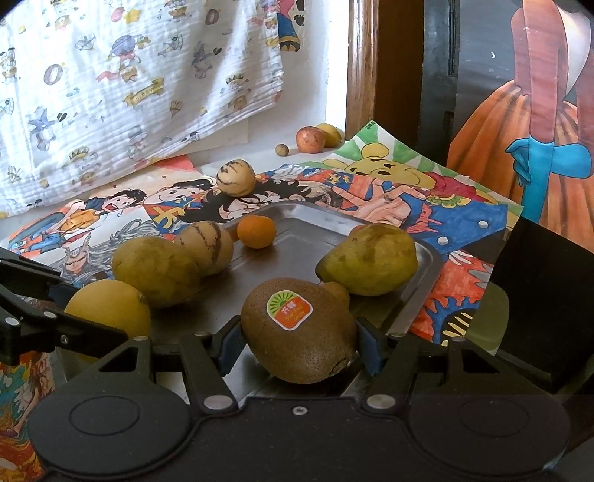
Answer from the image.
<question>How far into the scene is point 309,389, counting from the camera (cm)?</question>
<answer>~14.2 cm</answer>
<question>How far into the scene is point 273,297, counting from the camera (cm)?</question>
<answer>~12.7 cm</answer>
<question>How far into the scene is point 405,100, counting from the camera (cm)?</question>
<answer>~59.1 cm</answer>
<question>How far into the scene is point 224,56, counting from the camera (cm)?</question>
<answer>~39.8 cm</answer>
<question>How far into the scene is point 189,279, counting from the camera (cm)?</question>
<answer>~17.6 cm</answer>
